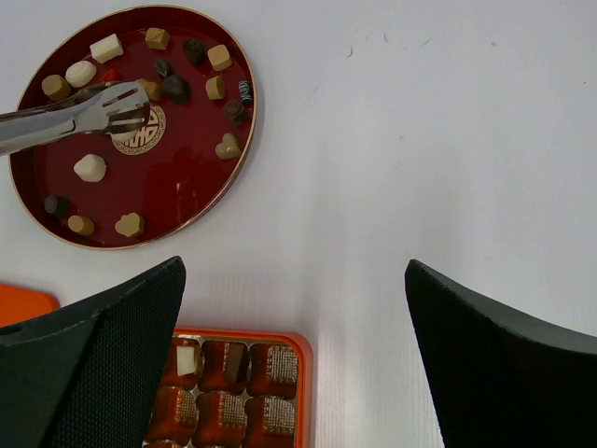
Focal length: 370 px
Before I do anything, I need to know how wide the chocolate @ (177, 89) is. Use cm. Probably around 3.3cm.
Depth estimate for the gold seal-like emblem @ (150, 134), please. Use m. Close to 0.422m.
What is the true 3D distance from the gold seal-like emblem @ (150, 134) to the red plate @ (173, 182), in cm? ~6.9cm
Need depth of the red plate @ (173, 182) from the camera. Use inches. It's roughly 15.9in from the lens.
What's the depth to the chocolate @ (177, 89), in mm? I'd estimate 415mm.
